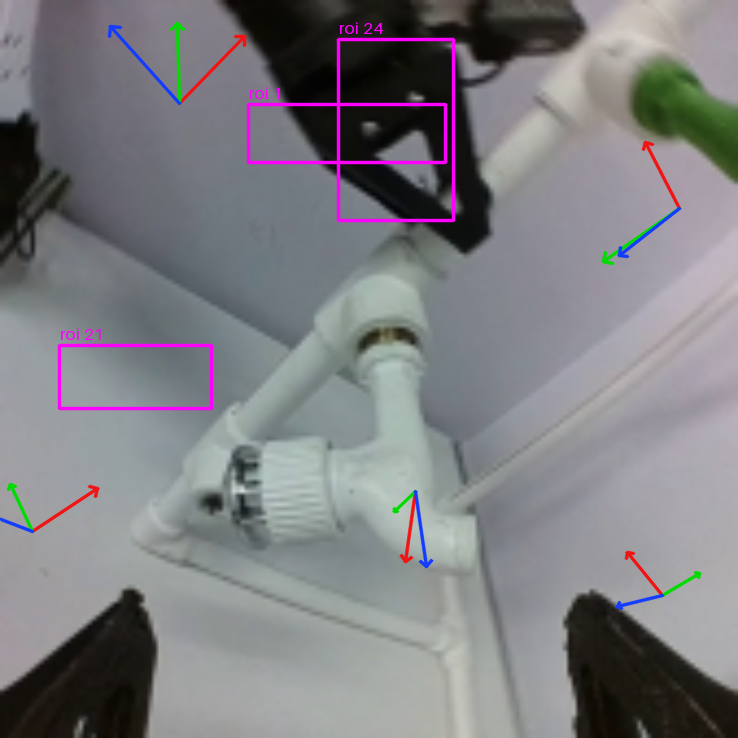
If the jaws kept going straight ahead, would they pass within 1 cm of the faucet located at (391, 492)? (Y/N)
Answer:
N
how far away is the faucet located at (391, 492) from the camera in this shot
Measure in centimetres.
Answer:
Around 17.2 cm.
